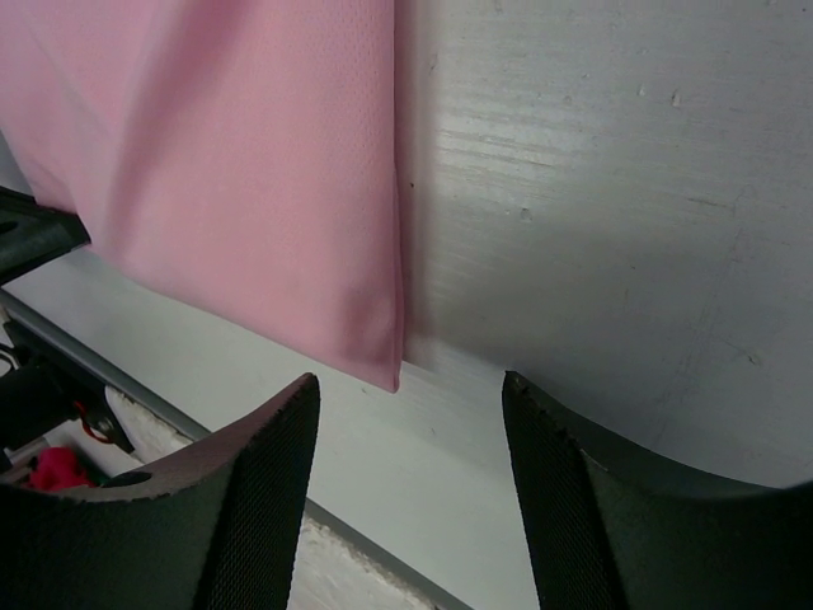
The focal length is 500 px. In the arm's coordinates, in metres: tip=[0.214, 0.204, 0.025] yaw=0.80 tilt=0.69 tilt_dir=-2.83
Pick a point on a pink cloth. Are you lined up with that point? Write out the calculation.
Pink cloth: at (212, 134)
Where the gripper would land if it went straight down: (443, 345)
Error right in the image ≈ -0.088 m
Error up in the image ≈ 0.057 m
Image right, in the arm's axes = (cos(yaw), sin(yaw)) = (cos(0.80), sin(0.80)) = (0.697, 0.717)
Image up, in the arm's axes = (-sin(yaw), cos(yaw)) = (-0.717, 0.697)
Move = error right * image right + error up * image up = -0.088 * (0.697, 0.717) + 0.057 * (-0.717, 0.697) = (-0.102, -0.023) m
New position = tip + move = (0.214, 0.204) + (-0.102, -0.023) = (0.112, 0.181) m
Length of the move = sqrt((-0.102)^2 + (-0.023)^2) = 0.105 m
Lined up (within 0.02 m)? 0.105 >= 0.02, so no
